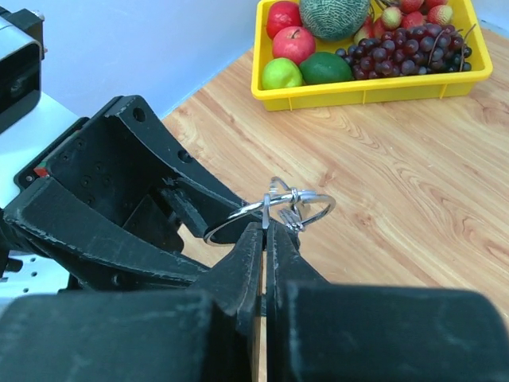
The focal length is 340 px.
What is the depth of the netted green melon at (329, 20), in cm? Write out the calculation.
Physical span ~ 10.4 cm
Edges: (302, 20), (363, 20)
Apparent span = 363 - 302 = 61 px
Distance from the camera = focal length * physical span / apparent span = 340 * 10.4 / 61 = 58.0 cm
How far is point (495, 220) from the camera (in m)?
0.470
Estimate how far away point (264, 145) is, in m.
0.595
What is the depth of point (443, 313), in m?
0.032
